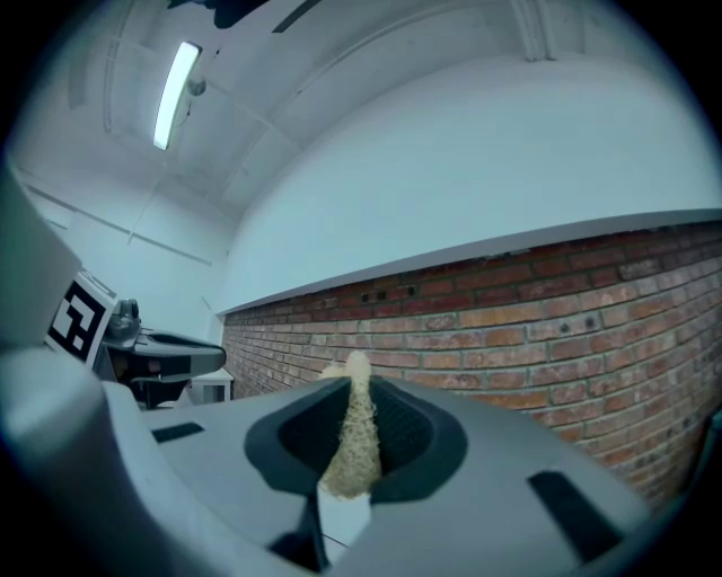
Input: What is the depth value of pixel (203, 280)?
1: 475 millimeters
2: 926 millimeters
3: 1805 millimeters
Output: 3: 1805 millimeters
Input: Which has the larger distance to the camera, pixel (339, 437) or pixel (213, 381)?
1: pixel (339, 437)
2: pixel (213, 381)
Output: 2: pixel (213, 381)
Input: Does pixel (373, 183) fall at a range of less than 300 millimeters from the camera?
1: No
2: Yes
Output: 1: No
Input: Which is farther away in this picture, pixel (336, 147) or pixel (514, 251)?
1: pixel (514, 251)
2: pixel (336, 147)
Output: 2: pixel (336, 147)
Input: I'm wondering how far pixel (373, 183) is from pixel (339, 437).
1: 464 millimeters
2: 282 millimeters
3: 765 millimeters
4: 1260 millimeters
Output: 3: 765 millimeters
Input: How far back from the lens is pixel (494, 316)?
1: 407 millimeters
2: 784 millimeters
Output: 1: 407 millimeters
